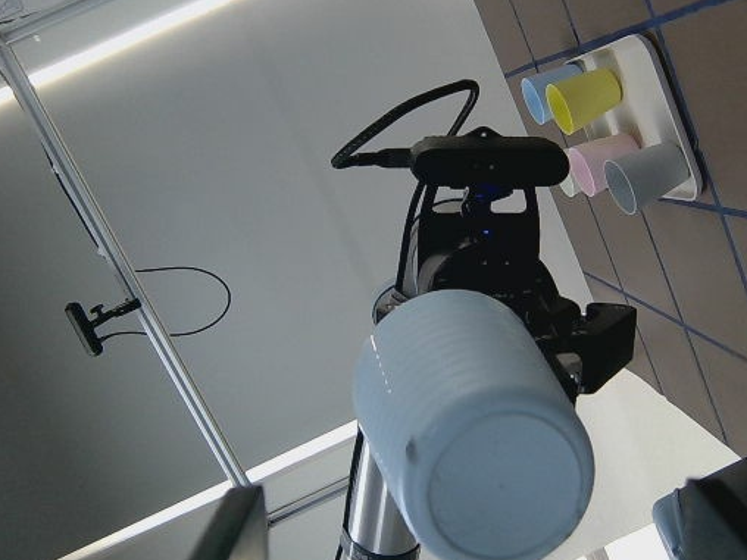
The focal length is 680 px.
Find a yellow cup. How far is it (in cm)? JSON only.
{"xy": [588, 94], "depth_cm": 94.0}
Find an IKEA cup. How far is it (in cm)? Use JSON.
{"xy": [533, 84], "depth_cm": 103.4}
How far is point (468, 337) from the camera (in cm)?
23.8
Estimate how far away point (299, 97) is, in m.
2.308
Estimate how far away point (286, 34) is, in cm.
226.6
